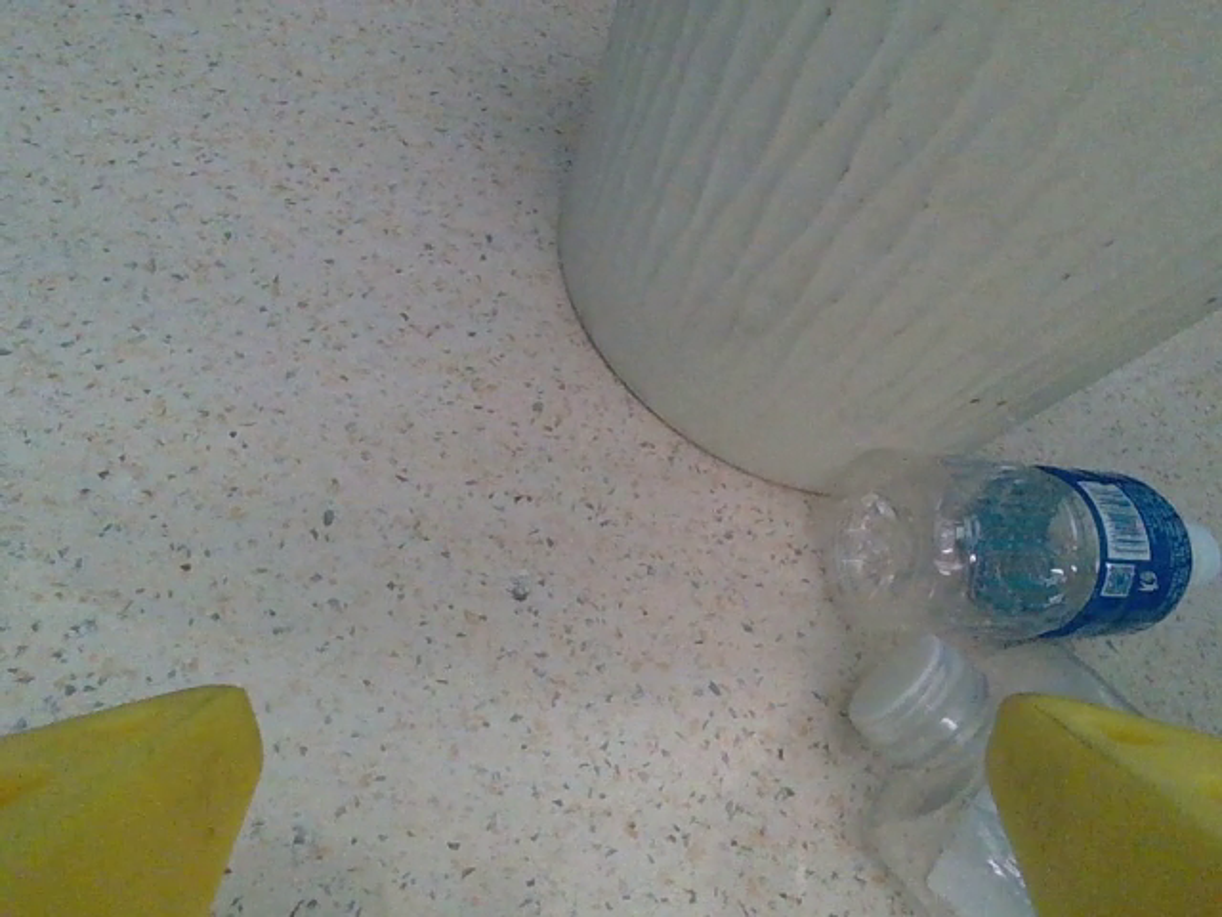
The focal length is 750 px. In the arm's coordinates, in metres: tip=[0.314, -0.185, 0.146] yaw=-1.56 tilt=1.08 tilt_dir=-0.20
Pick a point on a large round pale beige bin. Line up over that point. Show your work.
Large round pale beige bin: at (863, 224)
Spot straight below the gripper: (447, 832)
Error right in the picture ≈ 0.069 m
Error up in the picture ≈ 0.131 m
Picture right, in the arm's axes = (cos(yaw), sin(yaw)) = (cos(-1.56), sin(-1.56)) = (0.011, -1.000)
Picture up, in the arm's axes = (-sin(yaw), cos(yaw)) = (1.000, 0.011)
Move = error right × picture right + error up × picture up = 0.069 × (0.011, -1.000) + 0.131 × (1.000, 0.011) = (0.132, -0.068) m
Target = tip + move = (0.314, -0.185) + (0.132, -0.068) = (0.446, -0.253) m
Distance to move = √(0.132² + (-0.068)²) = 0.148 m
Lined up to begin with (within 0.02 m)? 0.148 ≥ 0.02, so no
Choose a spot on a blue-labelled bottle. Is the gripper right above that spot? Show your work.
Blue-labelled bottle: at (969, 545)
Spot straight below the gripper: (447, 832)
Error right in the picture ≈ 0.160 m
Error up in the picture ≈ 0.091 m
Picture right, in the arm's axes = (cos(yaw), sin(yaw)) = (cos(-1.56), sin(-1.56)) = (0.011, -1.000)
Picture up, in the arm's axes = (-sin(yaw), cos(yaw)) = (1.000, 0.011)
Move = error right × picture right + error up × picture up = 0.160 × (0.011, -1.000) + 0.091 × (1.000, 0.011) = (0.093, -0.159) m
Target = tip + move = (0.314, -0.185) + (0.093, -0.159) = (0.407, -0.344) m
Distance to move = √(0.093² + (-0.159)²) = 0.184 m
Lined up (within 0.02 m)? 0.184 ≥ 0.02, so no
